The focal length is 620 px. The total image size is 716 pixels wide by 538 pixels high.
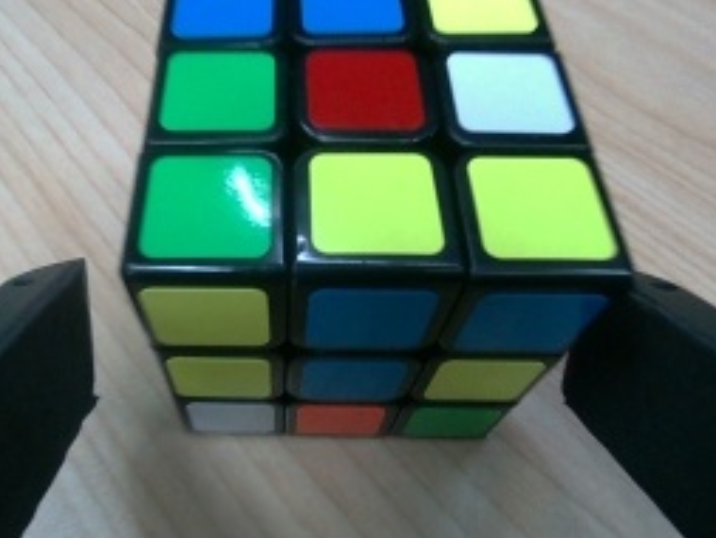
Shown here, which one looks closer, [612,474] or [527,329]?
[527,329]

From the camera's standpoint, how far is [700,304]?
0.078m

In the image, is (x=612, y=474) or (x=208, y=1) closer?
(x=208, y=1)

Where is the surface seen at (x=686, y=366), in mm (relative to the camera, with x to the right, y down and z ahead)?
(35, 10, 71)

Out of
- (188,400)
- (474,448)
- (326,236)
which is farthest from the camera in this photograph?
(474,448)

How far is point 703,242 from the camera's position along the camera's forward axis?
14.6cm

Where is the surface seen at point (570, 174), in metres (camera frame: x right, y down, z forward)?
(0.022, -0.010, 0.069)

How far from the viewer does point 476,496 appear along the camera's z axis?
110 millimetres

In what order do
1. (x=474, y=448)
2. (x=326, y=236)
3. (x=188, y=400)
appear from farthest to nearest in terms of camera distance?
(x=474, y=448) > (x=188, y=400) > (x=326, y=236)

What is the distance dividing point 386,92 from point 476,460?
70 mm

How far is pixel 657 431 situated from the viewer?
0.076 meters

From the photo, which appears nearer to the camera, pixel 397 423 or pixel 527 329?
pixel 527 329

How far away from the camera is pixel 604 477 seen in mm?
115

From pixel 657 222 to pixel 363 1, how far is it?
3.79 inches

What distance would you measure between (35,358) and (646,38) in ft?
0.592

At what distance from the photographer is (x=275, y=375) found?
8.6 cm

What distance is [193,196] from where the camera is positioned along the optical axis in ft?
0.206

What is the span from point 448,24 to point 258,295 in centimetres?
4.4

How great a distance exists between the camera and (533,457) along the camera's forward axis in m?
0.115

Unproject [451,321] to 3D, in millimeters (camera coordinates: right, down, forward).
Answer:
(10, 6, 68)

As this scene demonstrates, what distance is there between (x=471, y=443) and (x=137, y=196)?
7.9 cm

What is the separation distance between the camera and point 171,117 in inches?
2.67

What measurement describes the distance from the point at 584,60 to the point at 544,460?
112 mm
